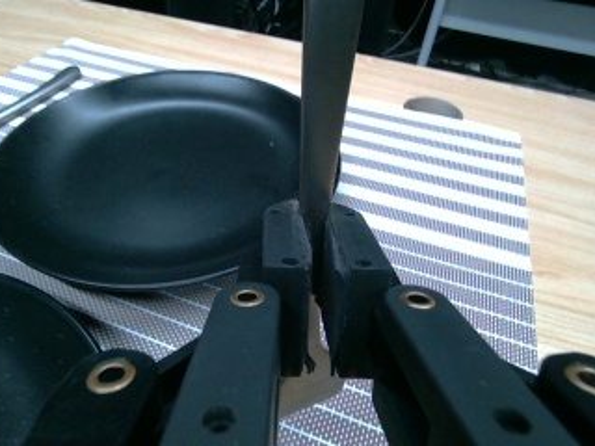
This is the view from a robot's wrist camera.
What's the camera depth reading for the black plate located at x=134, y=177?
25.6 cm
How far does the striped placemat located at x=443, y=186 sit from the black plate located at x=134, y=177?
20.6 cm
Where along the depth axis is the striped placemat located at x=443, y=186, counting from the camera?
28.1 cm
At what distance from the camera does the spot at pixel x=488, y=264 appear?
23.5 cm
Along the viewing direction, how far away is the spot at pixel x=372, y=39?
151.2 cm
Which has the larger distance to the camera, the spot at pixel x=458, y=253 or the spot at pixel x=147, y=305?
the spot at pixel x=458, y=253
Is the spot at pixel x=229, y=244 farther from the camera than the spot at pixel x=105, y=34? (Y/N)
N
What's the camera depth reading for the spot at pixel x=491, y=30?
149.2 cm
